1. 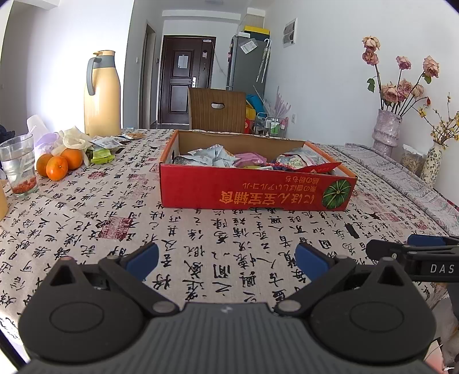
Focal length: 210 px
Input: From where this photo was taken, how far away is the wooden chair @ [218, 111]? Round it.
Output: about 130 cm
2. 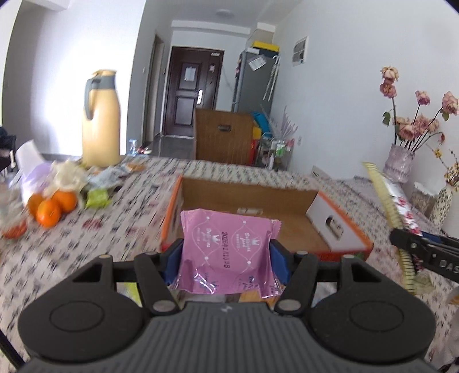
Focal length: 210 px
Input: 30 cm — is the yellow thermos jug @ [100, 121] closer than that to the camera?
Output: no
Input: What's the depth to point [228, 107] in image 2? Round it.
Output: about 459 cm
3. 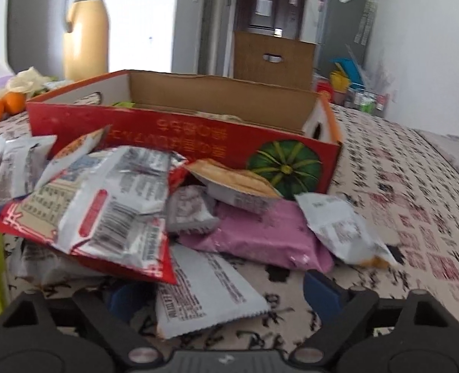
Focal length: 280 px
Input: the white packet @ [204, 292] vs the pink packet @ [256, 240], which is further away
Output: the pink packet
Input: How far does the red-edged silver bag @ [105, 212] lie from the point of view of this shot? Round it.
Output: about 13 cm
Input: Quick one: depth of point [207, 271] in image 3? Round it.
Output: about 15 cm
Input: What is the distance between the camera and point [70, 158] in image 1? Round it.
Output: about 37 cm
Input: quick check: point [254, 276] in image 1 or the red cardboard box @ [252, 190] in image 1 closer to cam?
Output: point [254, 276] in image 1
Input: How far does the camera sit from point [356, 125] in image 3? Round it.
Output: about 54 cm
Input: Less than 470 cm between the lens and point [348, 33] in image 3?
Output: yes
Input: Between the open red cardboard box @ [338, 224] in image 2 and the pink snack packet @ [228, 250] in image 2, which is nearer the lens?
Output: the pink snack packet
